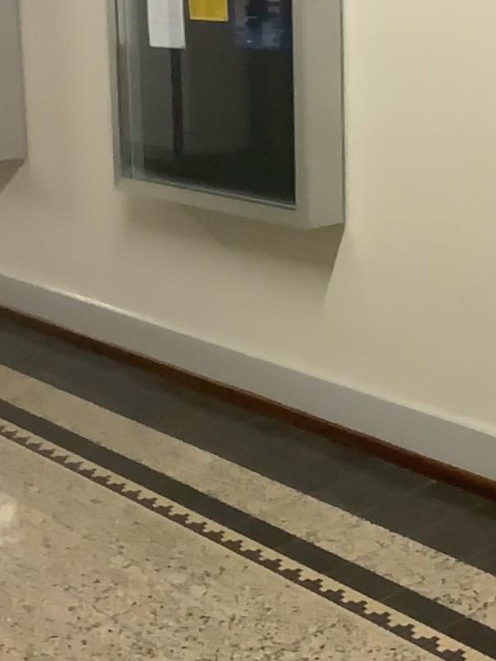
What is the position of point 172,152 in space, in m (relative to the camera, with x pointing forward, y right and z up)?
(4.66, -0.27, 0.63)

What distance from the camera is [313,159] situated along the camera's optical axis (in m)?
4.01

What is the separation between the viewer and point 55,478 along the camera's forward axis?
412 centimetres

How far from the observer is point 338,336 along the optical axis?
4272mm

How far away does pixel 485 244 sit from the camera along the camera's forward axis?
370 cm

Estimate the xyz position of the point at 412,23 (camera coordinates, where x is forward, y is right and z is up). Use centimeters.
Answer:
(374, 47, 89)

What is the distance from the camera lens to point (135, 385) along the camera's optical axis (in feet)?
16.1

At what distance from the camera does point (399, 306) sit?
4.03m

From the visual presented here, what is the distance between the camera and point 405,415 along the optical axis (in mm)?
4091

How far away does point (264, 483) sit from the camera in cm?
401

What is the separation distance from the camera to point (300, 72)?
396 cm
